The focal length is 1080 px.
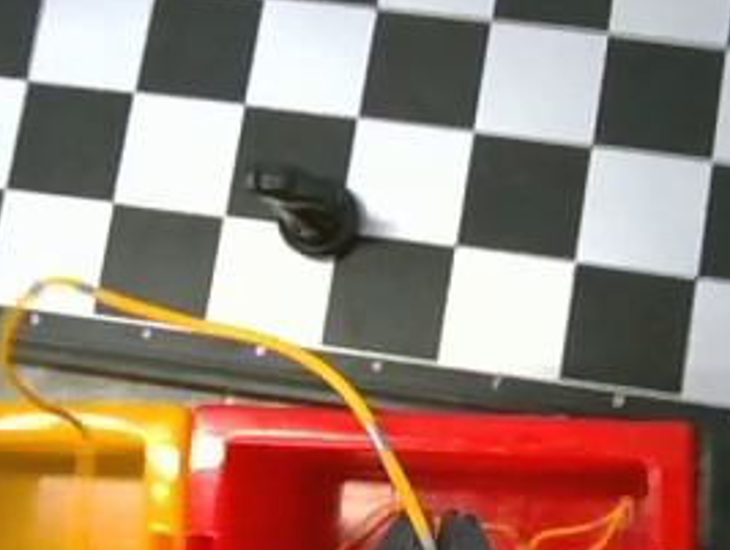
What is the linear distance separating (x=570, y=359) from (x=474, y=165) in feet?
0.214

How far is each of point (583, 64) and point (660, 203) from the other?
49 mm

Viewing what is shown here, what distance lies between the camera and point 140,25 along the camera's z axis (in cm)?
35.5

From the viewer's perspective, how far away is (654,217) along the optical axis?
1.026 feet

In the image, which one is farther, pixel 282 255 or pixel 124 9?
pixel 124 9

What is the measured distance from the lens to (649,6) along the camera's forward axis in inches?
12.92

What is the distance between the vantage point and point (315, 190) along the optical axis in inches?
11.64

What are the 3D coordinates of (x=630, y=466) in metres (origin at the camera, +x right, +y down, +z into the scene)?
(0.064, 0.046, 0.252)

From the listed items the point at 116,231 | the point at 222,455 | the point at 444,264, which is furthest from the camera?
the point at 116,231

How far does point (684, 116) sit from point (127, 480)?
204mm

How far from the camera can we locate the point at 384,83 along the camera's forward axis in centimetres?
33.7

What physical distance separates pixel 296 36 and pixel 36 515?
0.557ft

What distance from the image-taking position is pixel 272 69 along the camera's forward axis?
344 mm

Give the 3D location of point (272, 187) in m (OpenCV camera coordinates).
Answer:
(-0.024, -0.022, 0.292)

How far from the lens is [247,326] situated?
32.4 centimetres

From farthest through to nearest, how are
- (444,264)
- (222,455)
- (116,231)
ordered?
1. (116,231)
2. (444,264)
3. (222,455)

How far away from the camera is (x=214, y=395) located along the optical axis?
1.112ft

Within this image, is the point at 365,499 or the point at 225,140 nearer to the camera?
the point at 365,499

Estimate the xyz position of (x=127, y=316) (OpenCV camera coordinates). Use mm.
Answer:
(-71, 13, 334)

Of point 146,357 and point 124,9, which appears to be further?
point 124,9

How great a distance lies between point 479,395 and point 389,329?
0.109ft

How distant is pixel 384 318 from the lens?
12.59 inches

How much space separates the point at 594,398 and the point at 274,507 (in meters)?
0.096
